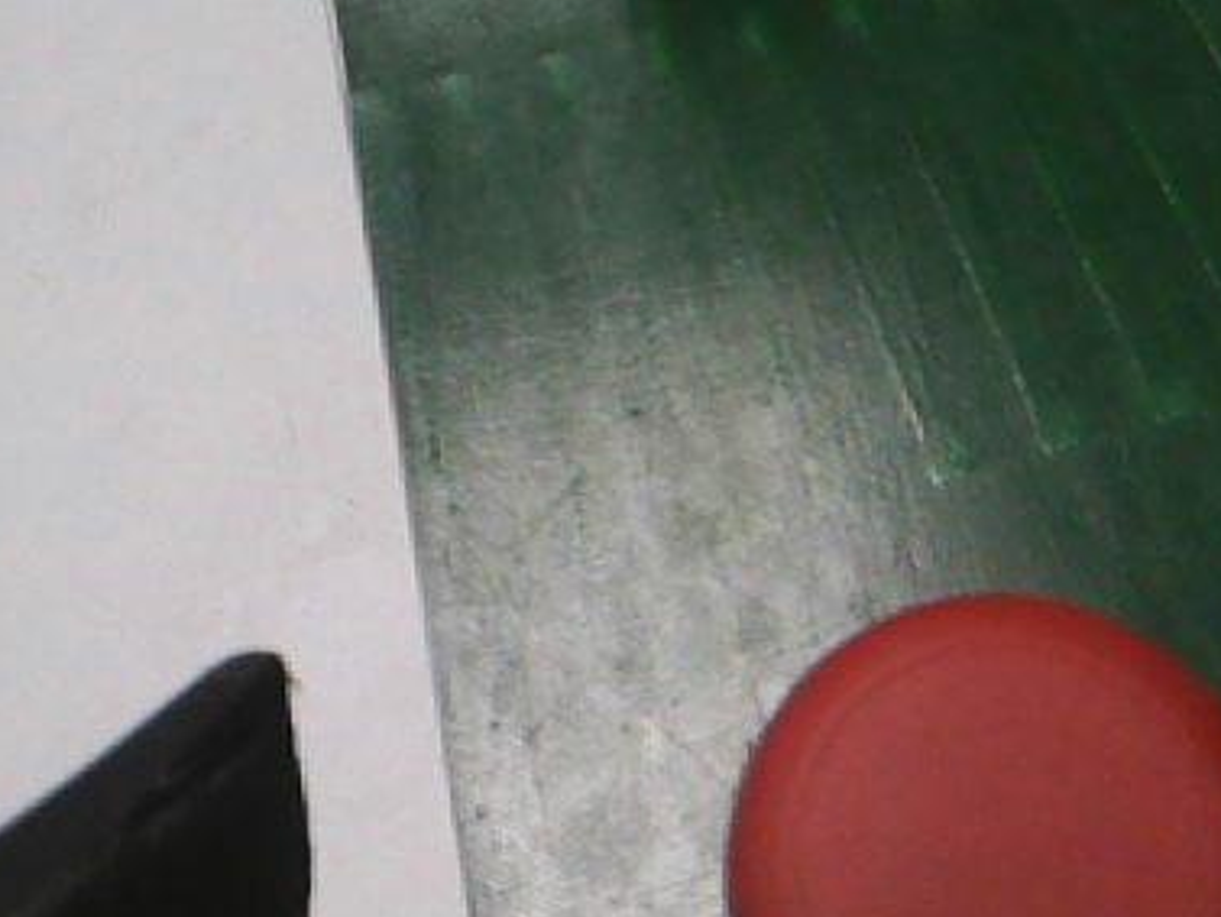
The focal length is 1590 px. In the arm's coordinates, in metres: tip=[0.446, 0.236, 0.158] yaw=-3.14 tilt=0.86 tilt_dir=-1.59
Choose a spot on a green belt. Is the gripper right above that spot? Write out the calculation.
Green belt: at (827, 231)
Where the gripper would land: (824, 761)
Gap right in the picture ~ 0.004 m
Gap up in the picture ~ 0.087 m
Picture right, in the arm's axes = (cos(yaw), sin(yaw)) = (cos(-3.14), sin(-3.14)) = (-1.000, -0.002)
Picture up, in the arm's axes = (-sin(yaw), cos(yaw)) = (0.002, -1.000)
Move = gap right * picture right + gap up * picture up = 0.004 * (-1.000, -0.002) + 0.087 * (0.002, -1.000) = (-0.004, -0.087) m
New position = tip + move = (0.446, 0.236) + (-0.004, -0.087) = (0.442, 0.149) m
Distance to move = sqrt((-0.004)**2 + (-0.087)**2) = 0.087 m
Lined up (within 0.02 m)? 0.087 >= 0.02, so no
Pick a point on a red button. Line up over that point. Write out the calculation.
Red button: at (1015, 863)
Where the gripper would land: (824, 761)
Gap right in the picture ~ 0.013 m
Gap up in the picture ~ -0.008 m
Picture right, in the arm's axes = (cos(yaw), sin(yaw)) = (cos(-3.14), sin(-3.14)) = (-1.000, -0.002)
Picture up, in the arm's axes = (-sin(yaw), cos(yaw)) = (0.002, -1.000)
Move = gap right * picture right + gap up * picture up = 0.013 * (-1.000, -0.002) + (-0.008) * (0.002, -1.000) = (-0.013, 0.008) m
New position = tip + move = (0.446, 0.236) + (-0.013, 0.008) = (0.433, 0.244) m
Distance to move = sqrt((-0.013)**2 + 0.008**2) = 0.015 m
Lined up before moving (within 0.02 m)? 0.015 < 0.02, so yes
